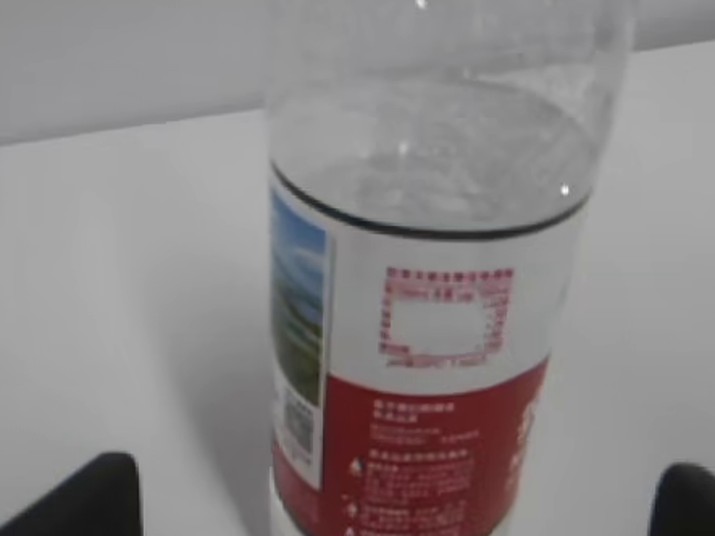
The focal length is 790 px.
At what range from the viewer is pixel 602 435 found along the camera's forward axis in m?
0.29

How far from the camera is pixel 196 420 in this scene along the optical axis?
300 millimetres

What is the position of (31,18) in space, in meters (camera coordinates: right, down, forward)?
(-0.175, -0.134, 0.442)

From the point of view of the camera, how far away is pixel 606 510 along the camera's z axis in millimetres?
264

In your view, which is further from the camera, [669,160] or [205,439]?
[669,160]

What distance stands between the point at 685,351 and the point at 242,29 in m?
0.32

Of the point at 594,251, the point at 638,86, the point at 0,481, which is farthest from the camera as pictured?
the point at 638,86

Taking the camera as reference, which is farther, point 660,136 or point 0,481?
point 660,136

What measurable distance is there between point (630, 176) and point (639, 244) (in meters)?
0.06

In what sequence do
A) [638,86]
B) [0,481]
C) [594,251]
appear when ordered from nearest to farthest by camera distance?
[0,481]
[594,251]
[638,86]

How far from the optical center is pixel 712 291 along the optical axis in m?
0.36

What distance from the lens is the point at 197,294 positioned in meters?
0.35

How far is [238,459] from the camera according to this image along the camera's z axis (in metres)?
0.29

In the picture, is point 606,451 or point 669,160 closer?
point 606,451

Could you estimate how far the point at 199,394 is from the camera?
1.018 ft

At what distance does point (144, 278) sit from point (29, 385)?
0.07 meters

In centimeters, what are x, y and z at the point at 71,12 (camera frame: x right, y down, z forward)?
(-15.6, -14.0, 45.0)

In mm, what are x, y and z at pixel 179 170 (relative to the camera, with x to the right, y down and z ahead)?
(-94, -52, 427)

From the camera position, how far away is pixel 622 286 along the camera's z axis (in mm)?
355

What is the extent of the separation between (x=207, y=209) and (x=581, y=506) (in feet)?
0.76

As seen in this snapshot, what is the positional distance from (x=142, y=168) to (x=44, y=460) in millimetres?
189

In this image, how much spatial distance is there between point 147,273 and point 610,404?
208 mm

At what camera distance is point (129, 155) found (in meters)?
0.44
